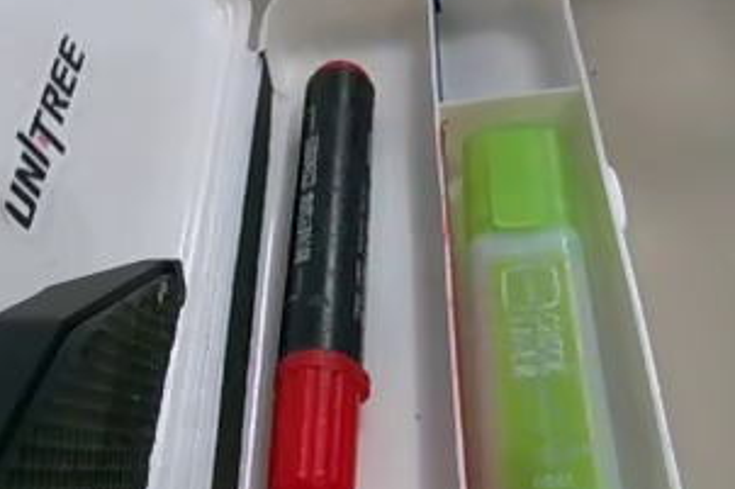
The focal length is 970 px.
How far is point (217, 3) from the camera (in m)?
0.269
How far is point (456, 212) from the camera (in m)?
0.233
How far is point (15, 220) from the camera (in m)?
0.181
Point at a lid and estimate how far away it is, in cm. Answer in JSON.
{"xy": [8, 105], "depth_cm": 18.5}
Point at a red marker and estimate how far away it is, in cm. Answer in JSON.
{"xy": [322, 380], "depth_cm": 19.3}
